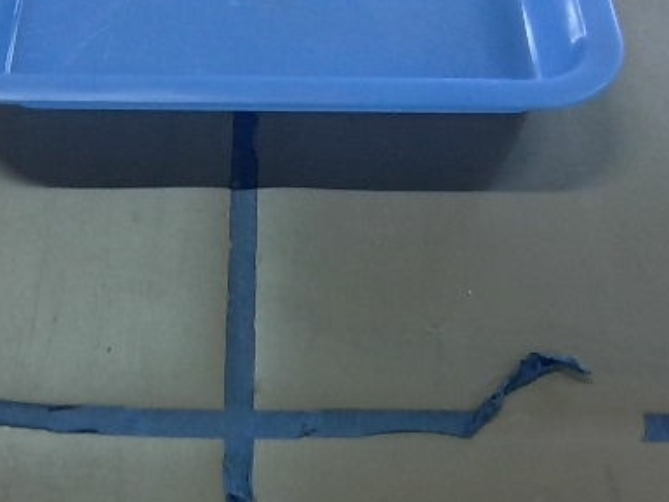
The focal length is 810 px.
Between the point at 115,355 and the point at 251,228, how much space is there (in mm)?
70

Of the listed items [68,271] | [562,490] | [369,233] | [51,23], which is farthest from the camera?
[51,23]

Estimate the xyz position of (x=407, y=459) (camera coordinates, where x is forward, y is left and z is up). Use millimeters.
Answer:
(262, -24, -68)

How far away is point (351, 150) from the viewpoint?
32.6cm

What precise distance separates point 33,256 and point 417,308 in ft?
0.461

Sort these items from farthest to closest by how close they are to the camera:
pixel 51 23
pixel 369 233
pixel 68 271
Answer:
pixel 51 23, pixel 369 233, pixel 68 271

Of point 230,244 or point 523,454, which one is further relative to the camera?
point 230,244

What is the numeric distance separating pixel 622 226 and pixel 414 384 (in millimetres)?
107

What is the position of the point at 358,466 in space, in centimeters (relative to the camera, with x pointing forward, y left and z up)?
(25.9, -0.8, -7.0)

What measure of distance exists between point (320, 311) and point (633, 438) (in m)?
0.113

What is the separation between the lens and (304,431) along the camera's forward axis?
0.263 meters

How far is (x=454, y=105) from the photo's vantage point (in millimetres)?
303

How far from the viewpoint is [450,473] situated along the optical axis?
261mm

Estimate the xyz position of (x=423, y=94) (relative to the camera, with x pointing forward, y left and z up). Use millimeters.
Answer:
(303, -32, 57)

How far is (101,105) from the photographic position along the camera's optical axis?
290mm

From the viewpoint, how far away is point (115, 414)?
0.260m

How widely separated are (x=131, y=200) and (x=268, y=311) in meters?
0.070

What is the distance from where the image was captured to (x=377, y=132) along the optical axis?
332 millimetres

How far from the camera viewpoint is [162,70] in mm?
340

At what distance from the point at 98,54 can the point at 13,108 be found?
43 mm

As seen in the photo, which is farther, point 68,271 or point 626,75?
point 626,75

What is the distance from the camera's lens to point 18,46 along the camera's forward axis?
34.0cm

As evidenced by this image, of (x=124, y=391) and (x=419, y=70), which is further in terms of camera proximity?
(x=419, y=70)
